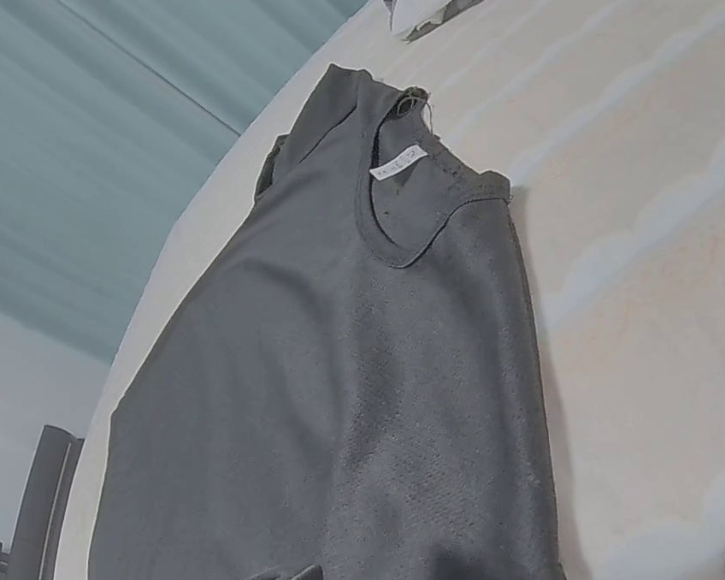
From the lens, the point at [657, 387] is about 0.086 m away.
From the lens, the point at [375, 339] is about 0.186 m away.
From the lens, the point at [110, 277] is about 2.266 m away.
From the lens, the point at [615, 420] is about 0.092 m away.
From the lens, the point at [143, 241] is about 2.144 m away.
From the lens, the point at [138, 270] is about 2.254 m away.
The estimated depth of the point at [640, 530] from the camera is 0.075 m.
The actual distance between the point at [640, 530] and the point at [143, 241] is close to 2.366 m.
